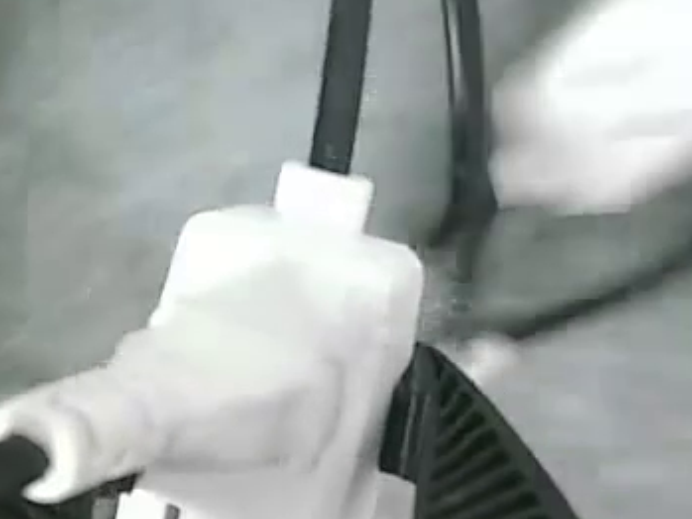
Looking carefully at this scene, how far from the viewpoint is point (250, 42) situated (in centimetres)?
16.9

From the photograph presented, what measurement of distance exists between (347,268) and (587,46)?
0.062 m

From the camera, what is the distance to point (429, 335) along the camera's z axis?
0.593ft

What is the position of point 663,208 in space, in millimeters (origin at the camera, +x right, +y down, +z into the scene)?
(60, -10, 174)

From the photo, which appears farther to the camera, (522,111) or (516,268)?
(516,268)

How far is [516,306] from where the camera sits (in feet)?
0.590

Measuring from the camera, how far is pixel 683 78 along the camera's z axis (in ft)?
0.489

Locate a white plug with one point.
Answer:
(112, 422)

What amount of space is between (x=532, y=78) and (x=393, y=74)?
27 millimetres

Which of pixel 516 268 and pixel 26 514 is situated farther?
pixel 516 268

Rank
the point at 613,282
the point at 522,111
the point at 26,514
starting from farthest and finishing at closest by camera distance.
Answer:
the point at 613,282
the point at 522,111
the point at 26,514

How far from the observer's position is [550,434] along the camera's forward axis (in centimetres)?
18.7

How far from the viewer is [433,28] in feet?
0.547

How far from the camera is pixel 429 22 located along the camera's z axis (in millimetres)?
166

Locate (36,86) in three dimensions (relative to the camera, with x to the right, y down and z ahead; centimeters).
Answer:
(-6.1, -3.4, 17.2)

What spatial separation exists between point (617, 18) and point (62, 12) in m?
0.101

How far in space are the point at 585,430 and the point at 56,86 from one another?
127 mm

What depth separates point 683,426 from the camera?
0.186 m
